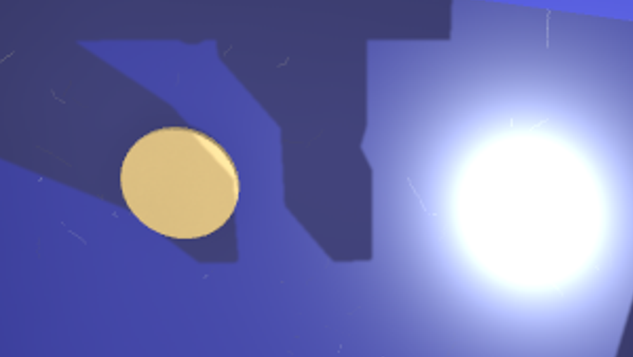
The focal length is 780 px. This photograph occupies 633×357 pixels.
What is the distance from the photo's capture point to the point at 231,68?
14.7cm

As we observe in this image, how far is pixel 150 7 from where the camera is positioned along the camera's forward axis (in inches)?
5.67

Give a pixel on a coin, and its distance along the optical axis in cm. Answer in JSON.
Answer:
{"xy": [180, 182], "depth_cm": 15.3}

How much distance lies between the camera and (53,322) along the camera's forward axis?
167mm

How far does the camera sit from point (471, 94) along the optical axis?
0.476ft

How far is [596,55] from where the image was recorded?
14.1cm

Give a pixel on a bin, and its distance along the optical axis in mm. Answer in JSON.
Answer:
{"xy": [389, 267], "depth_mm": 158}

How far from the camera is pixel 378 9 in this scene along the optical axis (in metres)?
0.141

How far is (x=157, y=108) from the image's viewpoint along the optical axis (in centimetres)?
15.0
